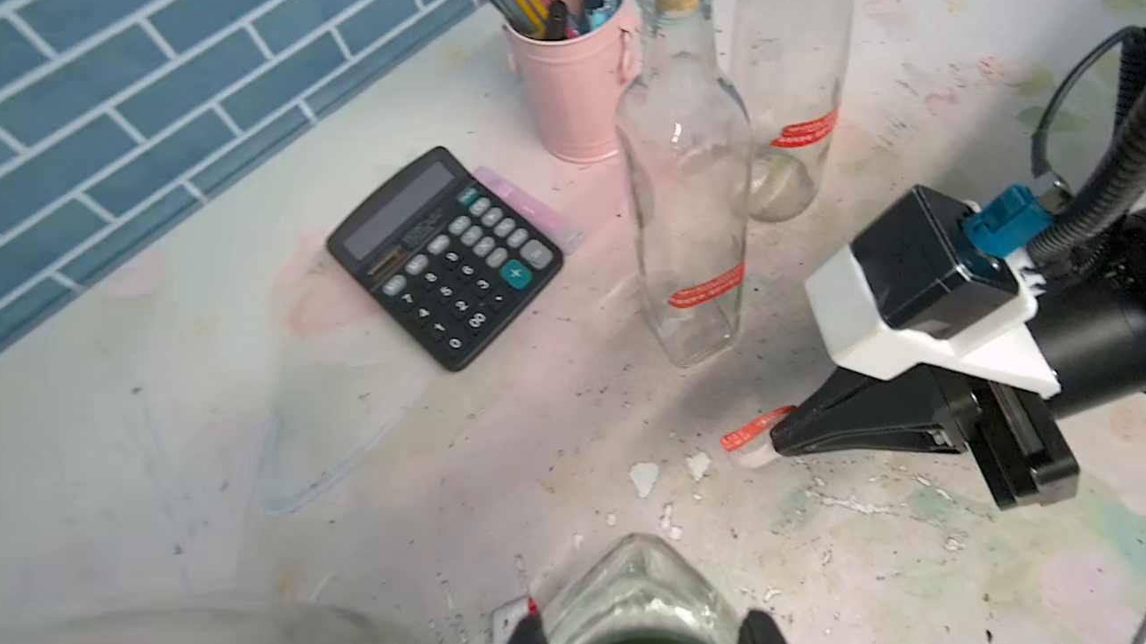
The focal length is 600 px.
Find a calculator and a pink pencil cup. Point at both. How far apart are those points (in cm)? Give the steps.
Calculator: pixel (446, 257), depth ≈ 45.1 cm
Pink pencil cup: pixel (576, 72), depth ≈ 44.3 cm
Gap across the image ≈ 16.2 cm
Depth gap = 45.1 - 44.3 = 0.8 cm
Straight-line distance = √(gap across the image² + depth gap²) = √(16.2² + 0.8²) = 16.2 cm
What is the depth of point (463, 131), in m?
0.546
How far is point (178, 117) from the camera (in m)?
0.509
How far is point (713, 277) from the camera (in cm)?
33.3
